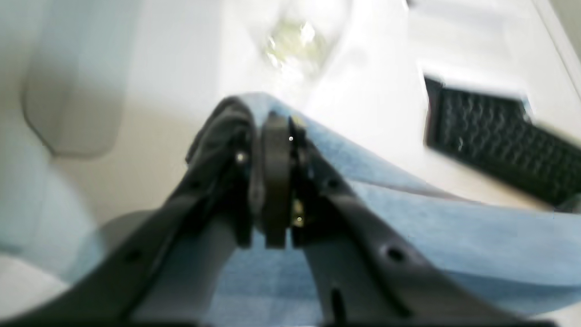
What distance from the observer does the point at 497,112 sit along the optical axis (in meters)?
0.56

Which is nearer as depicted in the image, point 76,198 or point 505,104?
point 76,198

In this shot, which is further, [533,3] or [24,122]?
[533,3]

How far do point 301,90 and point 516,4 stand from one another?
1.858ft

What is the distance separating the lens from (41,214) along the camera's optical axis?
0.31m

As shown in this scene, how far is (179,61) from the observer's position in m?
0.42

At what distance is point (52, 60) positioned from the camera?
1.235ft

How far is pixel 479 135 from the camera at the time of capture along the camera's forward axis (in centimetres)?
53.2

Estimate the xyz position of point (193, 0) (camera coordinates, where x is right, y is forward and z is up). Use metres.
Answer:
(-0.150, 0.464, 0.254)

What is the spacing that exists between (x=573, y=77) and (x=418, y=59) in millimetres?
349

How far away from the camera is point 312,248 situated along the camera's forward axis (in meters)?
0.10

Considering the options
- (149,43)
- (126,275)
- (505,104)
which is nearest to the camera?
(126,275)

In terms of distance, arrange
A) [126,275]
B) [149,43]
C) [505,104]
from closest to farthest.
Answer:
[126,275]
[149,43]
[505,104]

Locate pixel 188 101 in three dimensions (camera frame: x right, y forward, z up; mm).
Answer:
(-137, 402, 83)

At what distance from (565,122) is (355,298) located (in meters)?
0.73

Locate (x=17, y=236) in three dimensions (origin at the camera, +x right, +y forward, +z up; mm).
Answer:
(-281, 298, -75)

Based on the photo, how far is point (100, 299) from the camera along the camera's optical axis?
52mm

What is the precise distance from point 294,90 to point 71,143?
0.980ft

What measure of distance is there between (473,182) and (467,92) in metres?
0.16

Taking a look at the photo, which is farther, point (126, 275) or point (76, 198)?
point (76, 198)

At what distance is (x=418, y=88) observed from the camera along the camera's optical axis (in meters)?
0.53

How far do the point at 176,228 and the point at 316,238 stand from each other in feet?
0.14

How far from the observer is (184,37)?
435 millimetres
